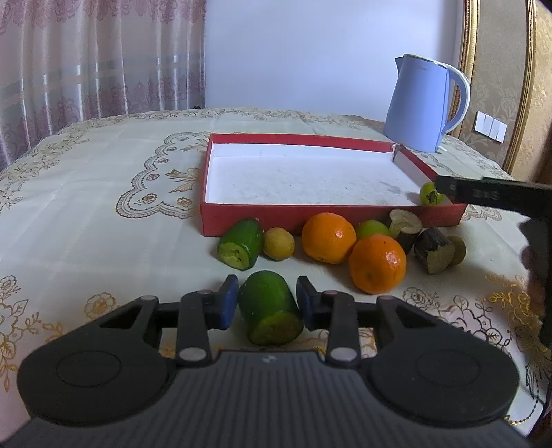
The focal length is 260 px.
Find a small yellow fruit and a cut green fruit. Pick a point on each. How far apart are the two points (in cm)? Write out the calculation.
Small yellow fruit: at (278, 243), depth: about 19.6 cm
Cut green fruit: at (238, 249), depth: about 18.0 cm
Gap in the image plane: about 2.9 cm
Depth gap = 19.6 - 18.0 = 1.6 cm
Straight-line distance = sqrt(gap in the image plane^2 + depth gap^2) = sqrt(2.9^2 + 1.6^2) = 3.3 cm
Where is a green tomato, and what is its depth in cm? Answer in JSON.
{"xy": [430, 196], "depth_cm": 27.8}
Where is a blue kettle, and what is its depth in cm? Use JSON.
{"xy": [416, 123], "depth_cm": 49.4}
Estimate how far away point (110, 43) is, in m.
0.646
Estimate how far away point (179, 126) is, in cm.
48.2
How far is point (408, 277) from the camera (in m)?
0.194
